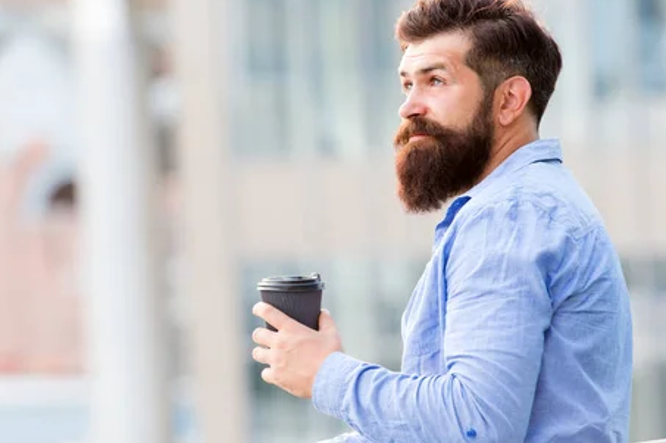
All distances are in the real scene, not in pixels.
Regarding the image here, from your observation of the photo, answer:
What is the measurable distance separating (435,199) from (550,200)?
1.21ft

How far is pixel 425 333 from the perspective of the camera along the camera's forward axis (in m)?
3.62

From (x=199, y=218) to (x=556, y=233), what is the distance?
79.5 ft

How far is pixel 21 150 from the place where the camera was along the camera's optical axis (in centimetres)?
7381

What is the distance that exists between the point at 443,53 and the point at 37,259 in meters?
69.4

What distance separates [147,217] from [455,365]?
2297cm

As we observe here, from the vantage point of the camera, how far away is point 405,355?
3686 mm

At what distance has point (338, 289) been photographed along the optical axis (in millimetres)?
26644

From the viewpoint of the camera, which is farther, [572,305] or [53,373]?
[53,373]

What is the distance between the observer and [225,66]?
2756cm

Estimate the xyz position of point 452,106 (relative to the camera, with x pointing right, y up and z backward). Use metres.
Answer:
(0.15, 0.14, -3.71)

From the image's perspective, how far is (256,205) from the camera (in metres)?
27.3

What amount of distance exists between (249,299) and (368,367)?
23.8 metres

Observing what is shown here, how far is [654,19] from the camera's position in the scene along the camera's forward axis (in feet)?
79.7

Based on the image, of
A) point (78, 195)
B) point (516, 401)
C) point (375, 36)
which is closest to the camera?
point (516, 401)

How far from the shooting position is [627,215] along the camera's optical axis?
24.5 meters

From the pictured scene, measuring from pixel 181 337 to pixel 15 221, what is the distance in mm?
24905

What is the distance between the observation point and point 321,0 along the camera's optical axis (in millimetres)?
26288

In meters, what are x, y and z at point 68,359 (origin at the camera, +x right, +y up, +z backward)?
(-6.67, -3.48, -75.52)

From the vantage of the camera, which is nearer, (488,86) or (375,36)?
(488,86)

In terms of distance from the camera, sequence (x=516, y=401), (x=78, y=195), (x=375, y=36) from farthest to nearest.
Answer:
(x=78, y=195) → (x=375, y=36) → (x=516, y=401)

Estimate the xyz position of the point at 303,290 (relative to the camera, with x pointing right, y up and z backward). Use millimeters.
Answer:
(-36, -85, -3684)

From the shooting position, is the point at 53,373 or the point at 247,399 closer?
the point at 247,399
